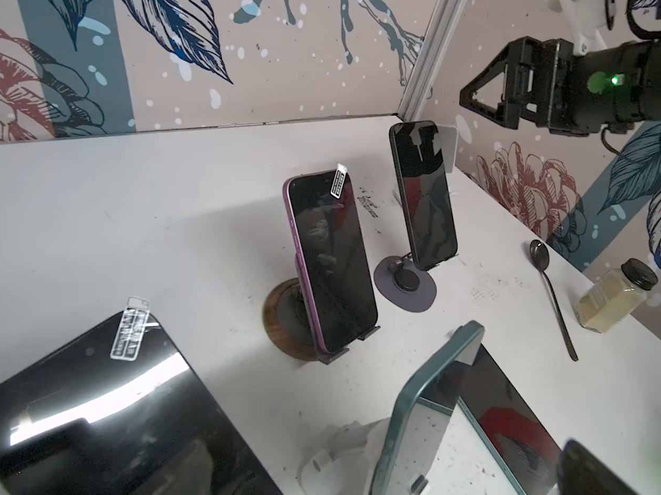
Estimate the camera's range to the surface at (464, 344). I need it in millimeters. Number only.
168
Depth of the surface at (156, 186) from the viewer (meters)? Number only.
0.455
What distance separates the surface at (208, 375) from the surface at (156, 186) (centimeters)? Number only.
24.1
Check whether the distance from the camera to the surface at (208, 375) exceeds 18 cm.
Yes
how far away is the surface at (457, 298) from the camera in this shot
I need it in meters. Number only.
0.449
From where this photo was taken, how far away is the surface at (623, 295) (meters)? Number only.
0.420
